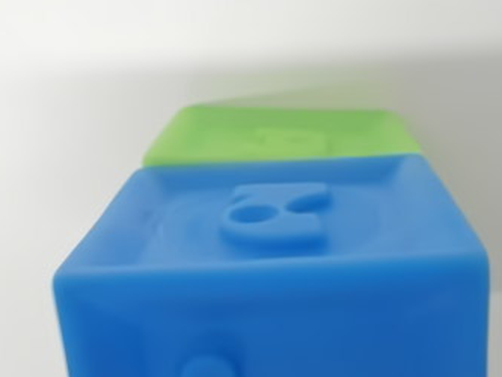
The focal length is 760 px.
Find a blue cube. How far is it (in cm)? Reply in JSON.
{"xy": [275, 323], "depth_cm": 9.5}
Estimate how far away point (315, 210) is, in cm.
11.6
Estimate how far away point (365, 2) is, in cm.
18.1
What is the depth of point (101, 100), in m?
0.19
